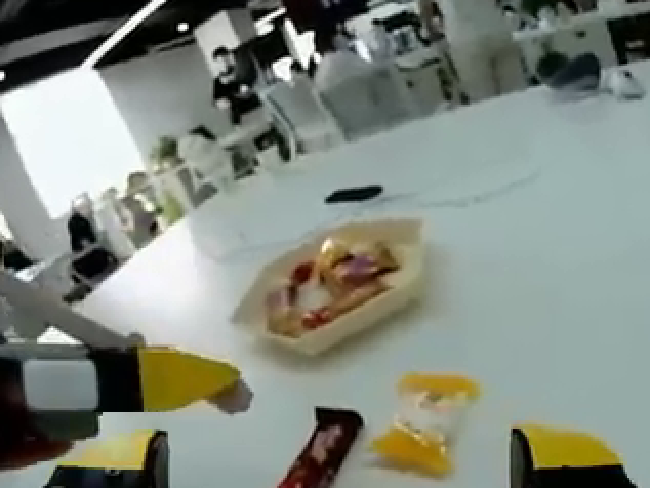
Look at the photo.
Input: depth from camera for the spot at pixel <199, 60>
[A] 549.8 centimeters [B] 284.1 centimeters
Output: A
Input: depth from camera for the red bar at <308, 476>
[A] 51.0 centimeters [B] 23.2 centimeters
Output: B
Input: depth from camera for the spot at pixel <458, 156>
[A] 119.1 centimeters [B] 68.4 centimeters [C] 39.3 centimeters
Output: B
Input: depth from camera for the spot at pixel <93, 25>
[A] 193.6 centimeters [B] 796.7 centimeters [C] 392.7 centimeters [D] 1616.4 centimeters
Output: C
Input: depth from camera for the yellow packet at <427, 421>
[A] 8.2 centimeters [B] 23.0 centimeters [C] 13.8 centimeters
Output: B
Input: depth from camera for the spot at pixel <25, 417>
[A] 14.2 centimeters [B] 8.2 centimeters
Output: A
